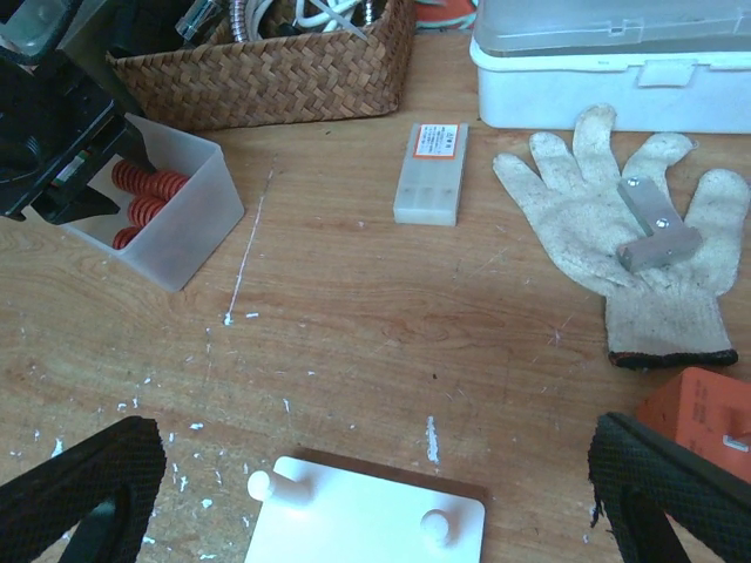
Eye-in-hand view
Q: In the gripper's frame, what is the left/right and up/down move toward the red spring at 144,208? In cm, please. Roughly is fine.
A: Aligning the claw with the red spring at 144,208 in the gripper frame takes 18 cm to the left and 4 cm down.
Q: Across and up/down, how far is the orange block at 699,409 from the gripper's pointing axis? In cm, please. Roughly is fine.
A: It's 14 cm to the right and 7 cm down.
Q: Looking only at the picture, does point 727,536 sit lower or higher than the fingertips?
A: In the picture, point 727,536 appears lower than the fingertips.
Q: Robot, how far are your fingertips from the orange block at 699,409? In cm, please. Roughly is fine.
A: Roughly 18 cm.
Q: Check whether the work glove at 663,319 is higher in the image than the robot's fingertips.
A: Yes.
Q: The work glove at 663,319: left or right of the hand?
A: The answer is right.
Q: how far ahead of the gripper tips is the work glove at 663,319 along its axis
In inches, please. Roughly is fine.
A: 7 in along the approach axis.
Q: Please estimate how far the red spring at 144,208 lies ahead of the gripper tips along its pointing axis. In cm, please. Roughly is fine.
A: 26 cm.
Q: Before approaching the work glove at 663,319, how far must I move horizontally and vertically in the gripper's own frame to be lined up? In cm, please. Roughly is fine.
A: In the end effector's frame, pointing the fingers straight at the work glove at 663,319 calls for a shift of 18 cm to the right and 8 cm down.
